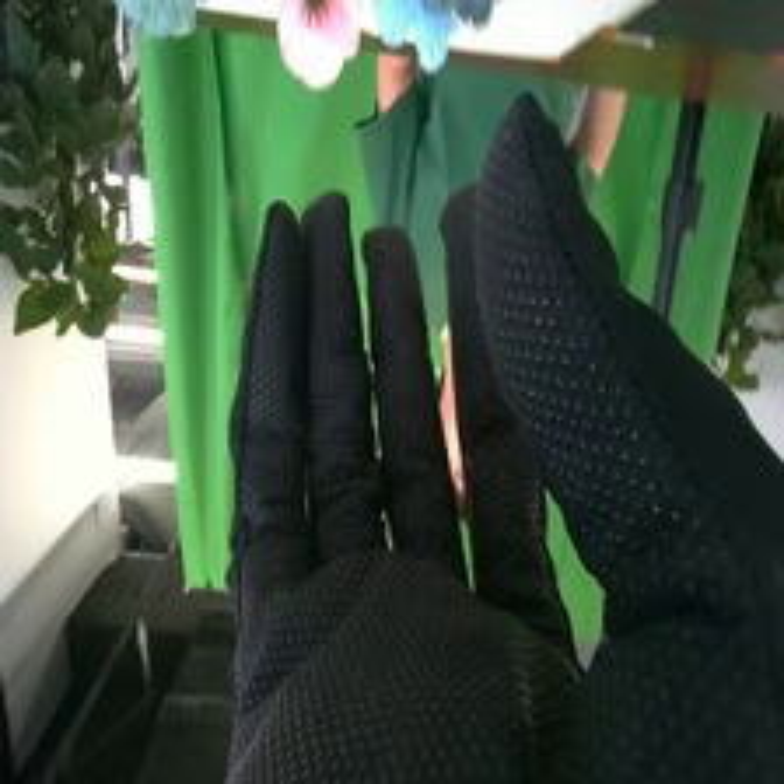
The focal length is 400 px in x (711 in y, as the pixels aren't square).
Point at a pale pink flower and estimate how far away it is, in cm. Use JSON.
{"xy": [320, 40], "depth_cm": 22.1}
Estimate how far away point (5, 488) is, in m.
2.446
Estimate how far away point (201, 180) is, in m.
1.291
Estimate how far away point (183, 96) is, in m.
1.219
